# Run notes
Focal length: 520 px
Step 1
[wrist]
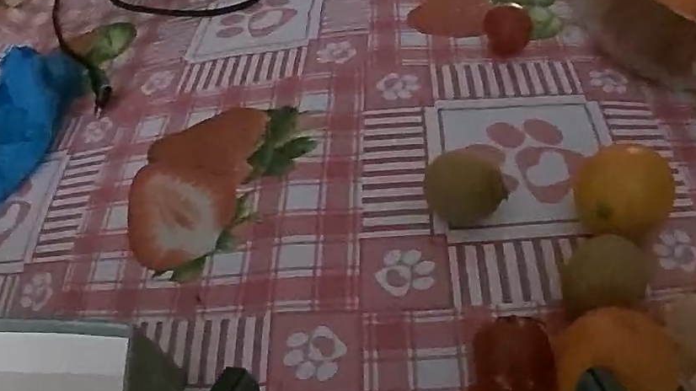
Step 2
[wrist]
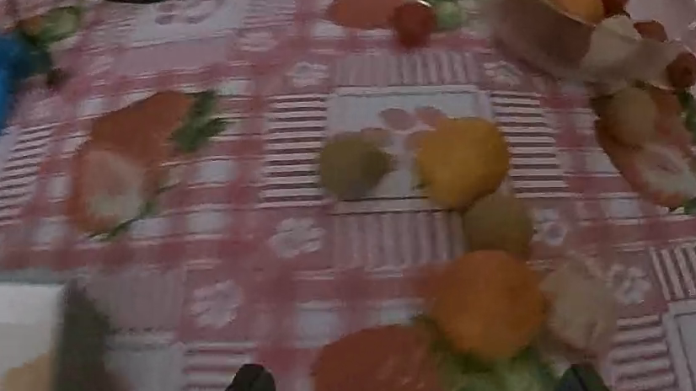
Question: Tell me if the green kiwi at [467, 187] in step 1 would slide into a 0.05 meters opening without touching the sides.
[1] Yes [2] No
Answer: 1

